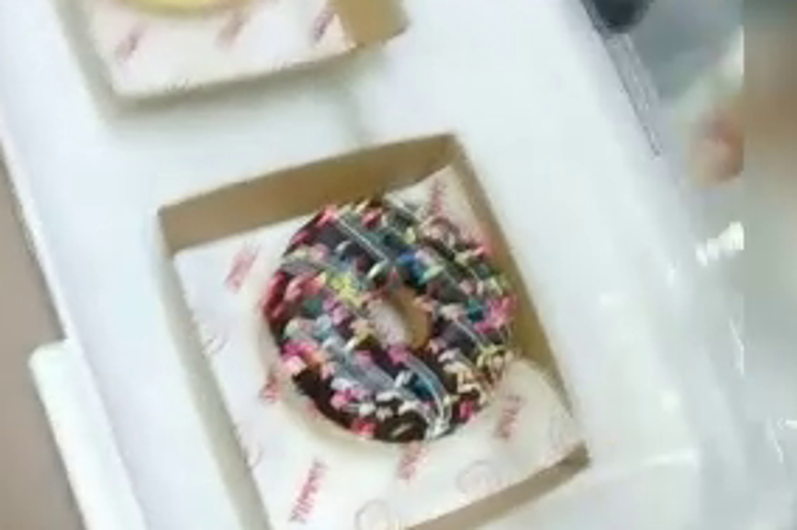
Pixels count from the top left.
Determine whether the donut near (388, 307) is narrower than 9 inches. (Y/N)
Y.
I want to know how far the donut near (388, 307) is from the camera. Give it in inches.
14.4 inches.
